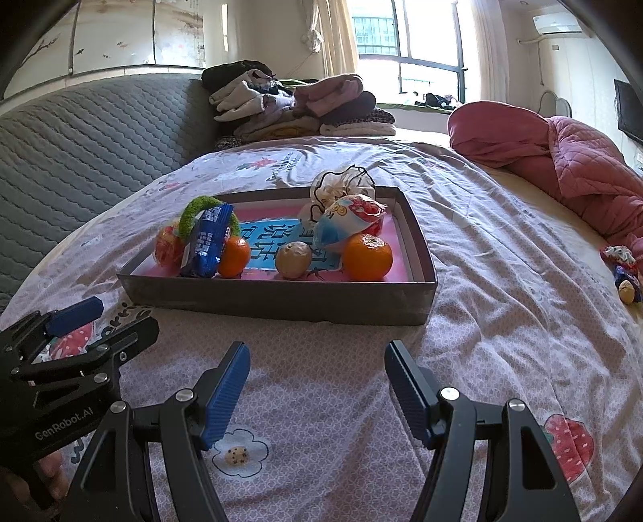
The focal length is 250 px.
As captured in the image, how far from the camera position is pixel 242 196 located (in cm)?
36.5

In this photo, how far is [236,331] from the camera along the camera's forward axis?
171 millimetres

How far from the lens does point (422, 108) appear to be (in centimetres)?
206.9

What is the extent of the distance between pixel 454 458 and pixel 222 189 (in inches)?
21.65

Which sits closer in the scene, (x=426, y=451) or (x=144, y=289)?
(x=426, y=451)

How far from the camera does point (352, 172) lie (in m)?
0.286

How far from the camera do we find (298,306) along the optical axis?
0.563 feet

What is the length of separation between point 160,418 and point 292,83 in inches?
82.12

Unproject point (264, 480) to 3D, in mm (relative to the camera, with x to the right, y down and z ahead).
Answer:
(-28, 100, 92)

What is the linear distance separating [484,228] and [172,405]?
1.158 ft

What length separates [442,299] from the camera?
179 millimetres

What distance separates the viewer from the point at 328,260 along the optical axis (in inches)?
9.24

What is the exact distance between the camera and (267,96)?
3.373ft

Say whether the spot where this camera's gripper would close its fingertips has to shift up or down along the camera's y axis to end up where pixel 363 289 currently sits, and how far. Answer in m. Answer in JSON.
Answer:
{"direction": "up", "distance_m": 0.031}

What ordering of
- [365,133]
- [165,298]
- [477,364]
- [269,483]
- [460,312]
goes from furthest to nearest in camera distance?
[365,133]
[165,298]
[460,312]
[477,364]
[269,483]

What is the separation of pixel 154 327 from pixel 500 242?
35.7 cm

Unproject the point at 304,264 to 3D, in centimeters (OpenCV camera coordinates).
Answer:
(-1.2, -1.4, 20.3)

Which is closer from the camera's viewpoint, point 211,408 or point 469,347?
point 211,408

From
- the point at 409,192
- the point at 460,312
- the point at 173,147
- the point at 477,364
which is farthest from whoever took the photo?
the point at 173,147

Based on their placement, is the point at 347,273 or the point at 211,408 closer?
the point at 211,408

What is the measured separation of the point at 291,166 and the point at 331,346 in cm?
50.8

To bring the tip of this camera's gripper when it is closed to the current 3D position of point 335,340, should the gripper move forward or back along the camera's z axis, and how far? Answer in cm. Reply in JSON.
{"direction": "forward", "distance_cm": 3.2}

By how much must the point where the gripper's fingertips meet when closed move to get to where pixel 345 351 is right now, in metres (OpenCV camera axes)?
(0.016, 0.008, 0.024)

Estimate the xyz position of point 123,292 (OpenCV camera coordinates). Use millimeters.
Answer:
(-234, 14, 227)

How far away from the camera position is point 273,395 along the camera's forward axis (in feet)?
0.429

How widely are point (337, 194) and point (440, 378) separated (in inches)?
8.63

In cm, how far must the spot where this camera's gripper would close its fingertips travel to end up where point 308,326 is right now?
4.4
